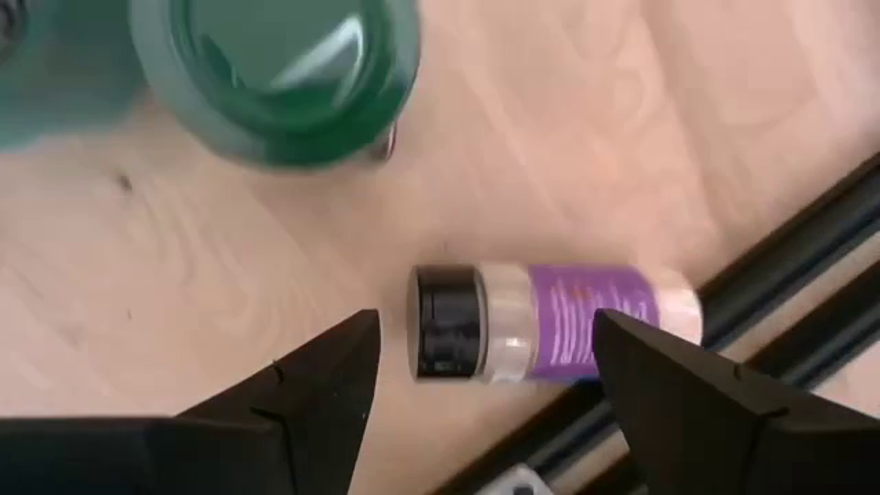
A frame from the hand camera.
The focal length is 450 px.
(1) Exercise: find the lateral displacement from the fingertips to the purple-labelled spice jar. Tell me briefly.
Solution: Maybe 2.7 centimeters to the right.
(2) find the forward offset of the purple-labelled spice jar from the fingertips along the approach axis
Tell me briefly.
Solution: Something like 4.1 centimeters.
